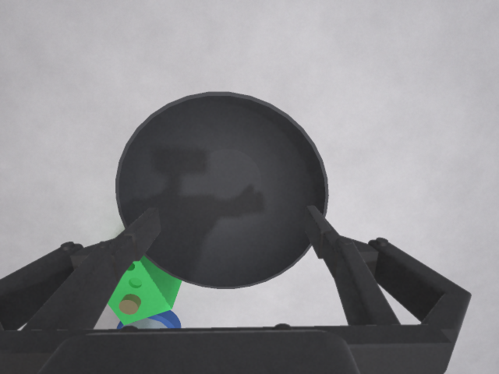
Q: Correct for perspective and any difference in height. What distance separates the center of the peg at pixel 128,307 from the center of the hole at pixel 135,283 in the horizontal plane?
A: 0.026 m
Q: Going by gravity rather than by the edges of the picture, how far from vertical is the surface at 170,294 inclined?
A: 0 deg
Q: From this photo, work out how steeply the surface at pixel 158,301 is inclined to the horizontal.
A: 0 deg
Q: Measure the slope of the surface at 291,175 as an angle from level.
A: 47 deg
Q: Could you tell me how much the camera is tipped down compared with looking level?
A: 71 deg
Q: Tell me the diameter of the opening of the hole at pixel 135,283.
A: 0.014 m
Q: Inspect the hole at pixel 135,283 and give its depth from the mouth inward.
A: 0.004 m
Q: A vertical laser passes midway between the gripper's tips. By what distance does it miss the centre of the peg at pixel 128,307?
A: 0.189 m
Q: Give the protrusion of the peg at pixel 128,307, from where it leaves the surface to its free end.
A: 0.009 m
